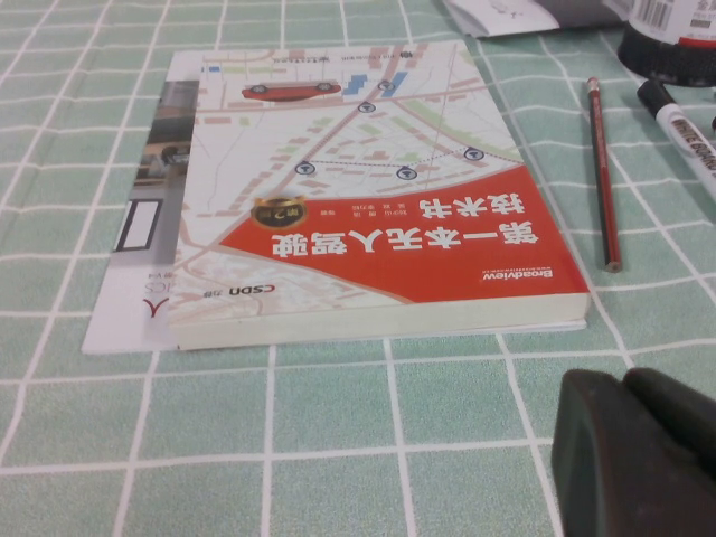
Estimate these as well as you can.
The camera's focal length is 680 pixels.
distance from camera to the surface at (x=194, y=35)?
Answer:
It's 55.5 cm away.
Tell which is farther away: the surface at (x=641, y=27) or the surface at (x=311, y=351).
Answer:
The surface at (x=641, y=27) is deeper.
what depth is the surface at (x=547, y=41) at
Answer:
About 52.8 cm.
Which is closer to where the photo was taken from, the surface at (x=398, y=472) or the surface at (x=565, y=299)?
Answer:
I'd say the surface at (x=398, y=472).
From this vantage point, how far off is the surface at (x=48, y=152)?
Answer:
Its depth is about 42.1 cm.
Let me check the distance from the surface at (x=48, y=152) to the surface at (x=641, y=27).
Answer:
Estimated: 40.2 cm.
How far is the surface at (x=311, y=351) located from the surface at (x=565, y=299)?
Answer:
Roughly 11.0 cm.
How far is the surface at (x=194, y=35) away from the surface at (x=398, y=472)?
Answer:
That's roughly 43.3 cm.
